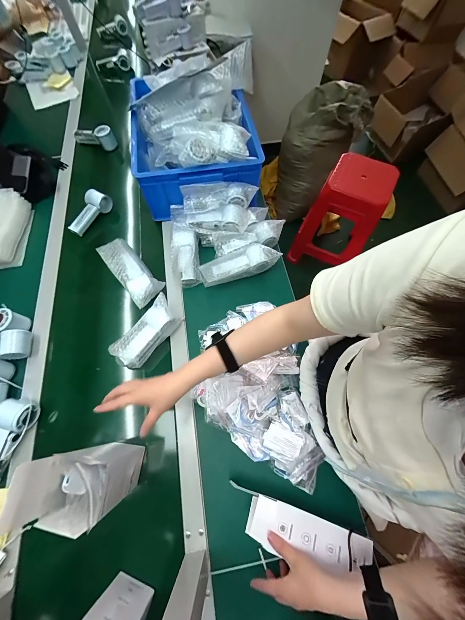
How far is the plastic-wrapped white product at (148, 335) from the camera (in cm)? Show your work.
Endpoints: (169, 307), (116, 362)
Actual size ≈ 18.1 cm
Apparent size = √((169 - 116)² + (362 - 307)²) = 76 px
Focal length ≈ 240 px
Distance = focal length · actual size / apparent size = 240 · 18.1 / 76 = 57.2 cm
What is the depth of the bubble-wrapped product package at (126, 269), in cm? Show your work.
Endpoints: (104, 245), (153, 298)
Actual size ≈ 19.3 cm
Apparent size = √((153 - 104)² + (298 - 245)²) = 72 px
Distance = focal length · actual size / apparent size = 240 · 19.3 / 72 = 64.3 cm
